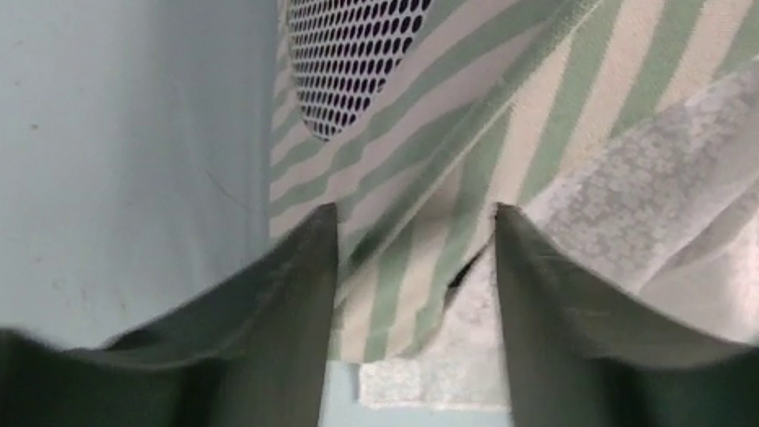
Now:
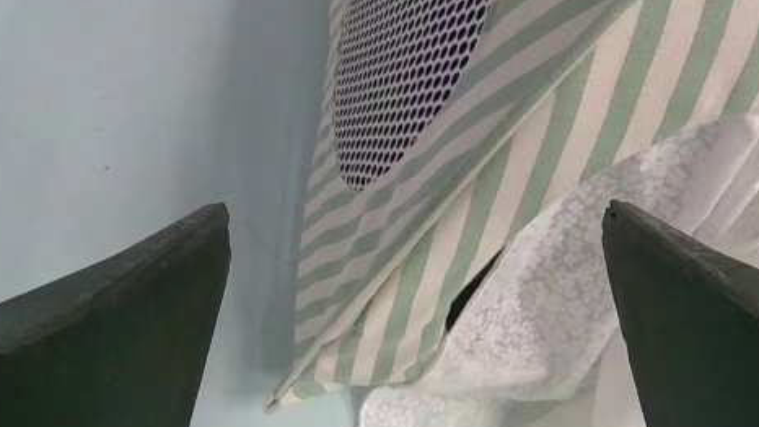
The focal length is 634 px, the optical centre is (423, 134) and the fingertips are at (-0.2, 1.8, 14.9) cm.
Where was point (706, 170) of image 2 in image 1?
out of view
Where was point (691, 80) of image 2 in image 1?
out of view
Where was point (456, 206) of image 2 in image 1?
[443, 182]
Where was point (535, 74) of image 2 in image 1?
[545, 0]
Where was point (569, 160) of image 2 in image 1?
[594, 112]
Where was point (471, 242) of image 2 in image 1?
[467, 220]
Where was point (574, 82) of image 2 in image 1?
[604, 8]
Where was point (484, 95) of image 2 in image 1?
[469, 27]
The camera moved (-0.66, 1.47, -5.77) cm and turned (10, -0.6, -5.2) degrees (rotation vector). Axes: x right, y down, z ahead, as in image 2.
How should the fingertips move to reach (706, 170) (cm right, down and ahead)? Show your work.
Same point in image 1: out of view, so can't triangulate
Estimated depth ≈ 20.7 cm
Right of the camera = (x - centre x) * depth / focal length = (706 - 423) * 20.7 / 634 = 9.2 cm
Down from the camera = (y - centre y) * depth / focal length = (170 - 134) * 20.7 / 634 = 1.2 cm
From the fingertips = (right, down, depth) - fingertips = (9.2, 1.2, 20.7) - (-0.2, 1.8, 14.9) = (9.4, -0.6, 5.8) cm
Between the fingers? no
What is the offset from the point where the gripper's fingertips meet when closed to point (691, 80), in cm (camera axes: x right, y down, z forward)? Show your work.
Same point in image 1: out of view, so can't triangulate
Estimated depth ≈ 17.4 cm
Right of the camera = (x - centre x) * depth / focal length = (691 - 423) * 17.4 / 634 = 7.4 cm
Down from the camera = (y - centre y) * depth / focal length = (80 - 134) * 17.4 / 634 = -1.5 cm
From the fingertips = (right, down, depth) - fingertips = (7.4, -1.5, 17.4) - (-0.2, 1.8, 14.9) = (7.6, -3.3, 2.5) cm
Between the fingers? no
